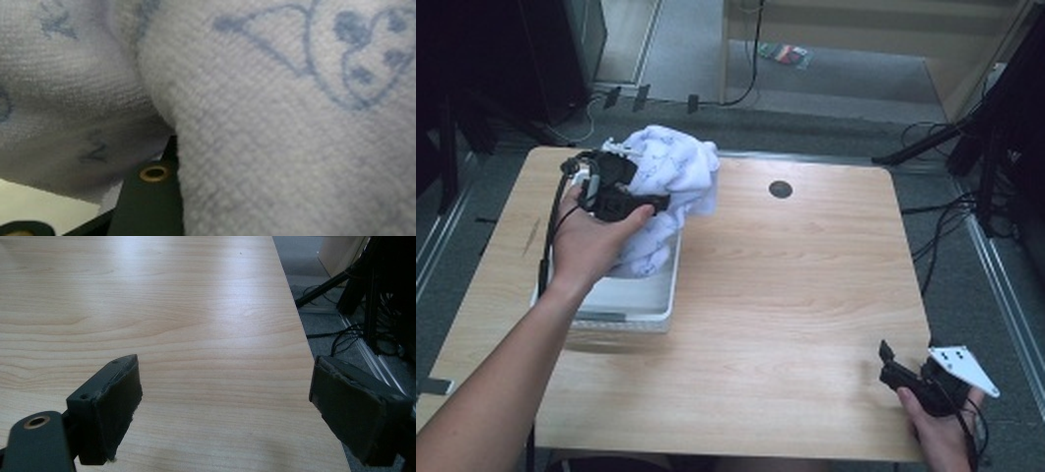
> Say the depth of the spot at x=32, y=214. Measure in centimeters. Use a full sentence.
Measured from the camera, the spot at x=32, y=214 is 27.4 cm away.
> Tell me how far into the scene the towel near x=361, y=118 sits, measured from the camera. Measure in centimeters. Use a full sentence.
As far as I can tell, the towel near x=361, y=118 is 5.4 cm from the camera.
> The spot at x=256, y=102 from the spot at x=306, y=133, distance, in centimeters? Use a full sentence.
A string stretched from the spot at x=256, y=102 to the spot at x=306, y=133 would measure 0.9 cm.
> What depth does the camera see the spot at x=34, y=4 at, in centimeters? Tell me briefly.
The spot at x=34, y=4 is at a depth of 7.5 cm.
